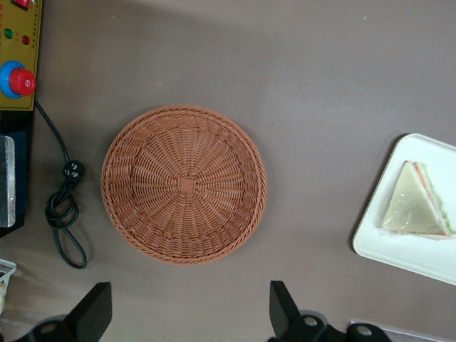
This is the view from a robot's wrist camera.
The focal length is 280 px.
Q: Using a camera-centered coordinate system with x right, y down, z forward, where is the sandwich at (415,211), in centimeters?
A: (34.7, 7.0, 51.2)
